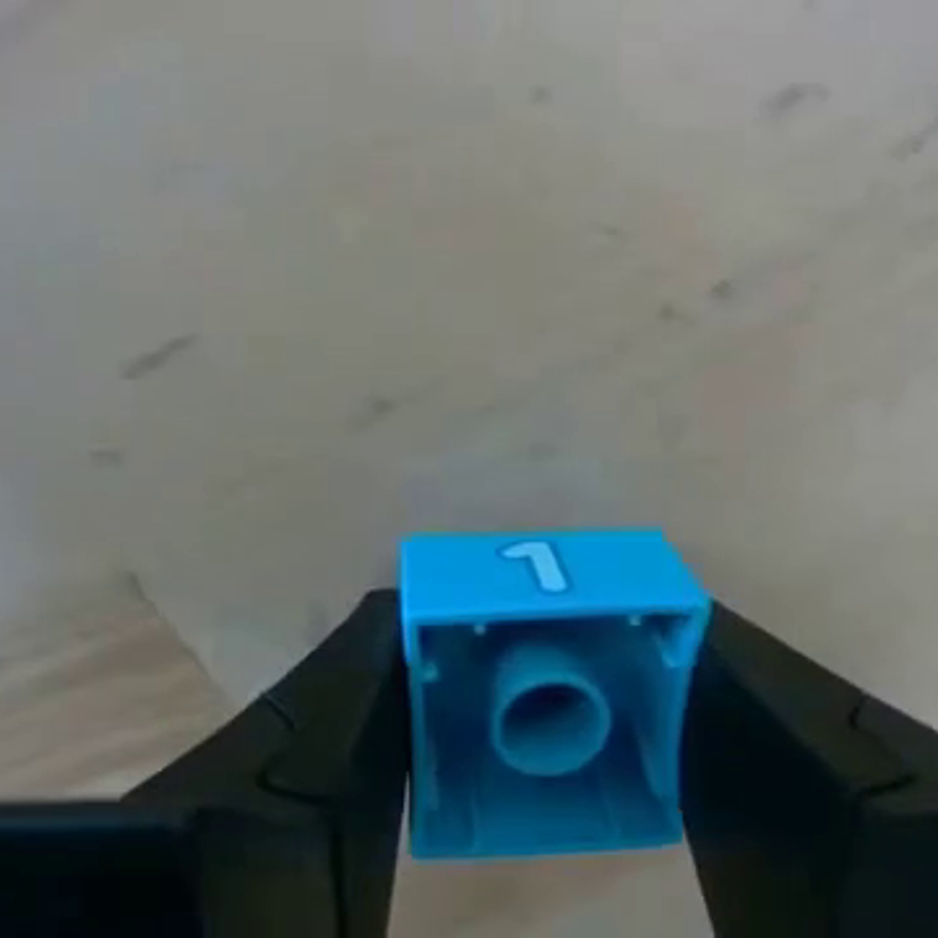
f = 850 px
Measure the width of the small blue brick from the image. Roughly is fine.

About 1 inch.

